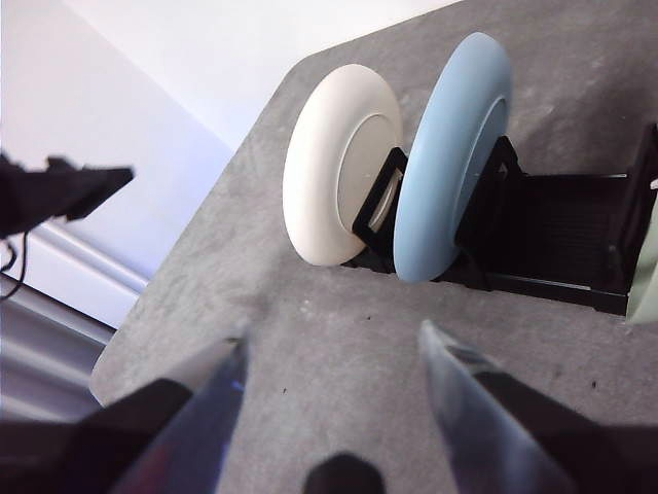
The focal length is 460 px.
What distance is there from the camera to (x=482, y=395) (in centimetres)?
9.2

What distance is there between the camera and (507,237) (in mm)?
413

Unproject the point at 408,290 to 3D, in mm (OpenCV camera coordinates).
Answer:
(72, 45, 464)

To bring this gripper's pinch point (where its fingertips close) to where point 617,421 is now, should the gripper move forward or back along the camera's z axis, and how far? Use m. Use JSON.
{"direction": "forward", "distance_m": 0.162}

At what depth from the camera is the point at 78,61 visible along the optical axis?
4.124 ft

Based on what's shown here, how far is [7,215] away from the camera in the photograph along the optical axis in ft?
1.082

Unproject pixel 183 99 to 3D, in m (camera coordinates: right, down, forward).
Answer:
(-0.458, -0.436, 1.387)

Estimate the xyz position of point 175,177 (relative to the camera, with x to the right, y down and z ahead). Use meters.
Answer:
(-0.523, -0.220, 1.503)

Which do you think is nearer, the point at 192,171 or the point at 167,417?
the point at 167,417

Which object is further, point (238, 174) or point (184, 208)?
point (184, 208)

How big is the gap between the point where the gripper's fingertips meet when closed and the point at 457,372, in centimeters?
4.0

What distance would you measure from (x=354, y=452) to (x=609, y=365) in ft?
0.700

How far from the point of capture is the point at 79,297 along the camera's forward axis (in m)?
1.493

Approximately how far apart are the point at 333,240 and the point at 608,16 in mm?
381

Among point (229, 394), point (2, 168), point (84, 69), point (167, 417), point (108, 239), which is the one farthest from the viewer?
point (108, 239)

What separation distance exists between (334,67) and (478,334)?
653mm

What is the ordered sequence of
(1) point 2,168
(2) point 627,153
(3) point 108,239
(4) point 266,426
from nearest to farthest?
(1) point 2,168, (2) point 627,153, (4) point 266,426, (3) point 108,239

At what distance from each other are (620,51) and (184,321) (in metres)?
0.646

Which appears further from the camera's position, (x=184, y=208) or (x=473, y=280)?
(x=184, y=208)

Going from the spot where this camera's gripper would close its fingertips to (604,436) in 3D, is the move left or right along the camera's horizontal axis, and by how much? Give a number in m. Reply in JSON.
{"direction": "right", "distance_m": 0.035}

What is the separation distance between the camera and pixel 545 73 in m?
0.508

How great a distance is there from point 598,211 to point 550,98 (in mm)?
165

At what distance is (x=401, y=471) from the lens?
366mm

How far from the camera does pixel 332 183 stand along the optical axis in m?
0.401

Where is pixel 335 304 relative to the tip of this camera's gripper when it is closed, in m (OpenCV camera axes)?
(-0.002, 0.040, 0.387)

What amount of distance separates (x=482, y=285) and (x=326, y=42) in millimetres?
708

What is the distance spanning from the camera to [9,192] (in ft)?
1.074
